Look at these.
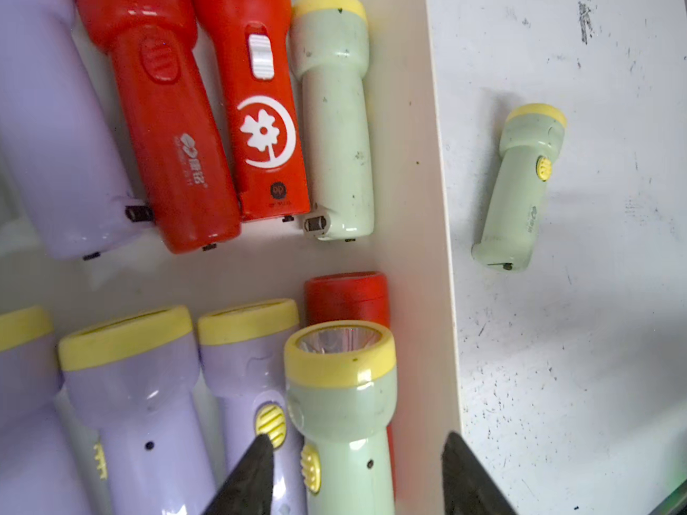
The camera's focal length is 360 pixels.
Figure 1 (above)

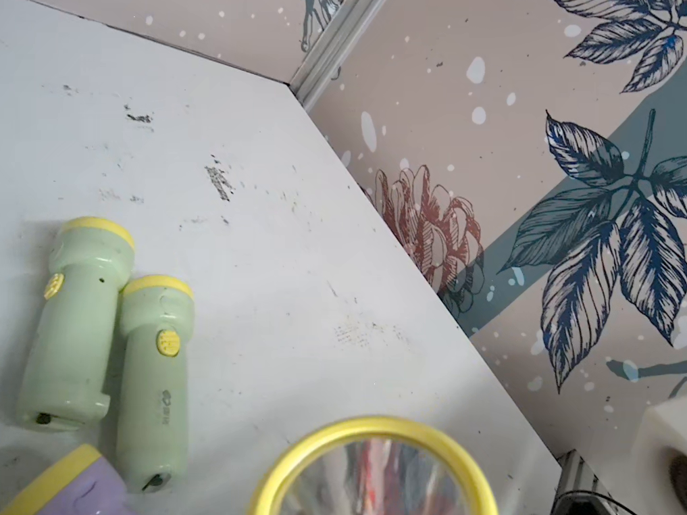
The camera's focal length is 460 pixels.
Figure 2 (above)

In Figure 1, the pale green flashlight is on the right.
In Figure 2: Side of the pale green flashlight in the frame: left.
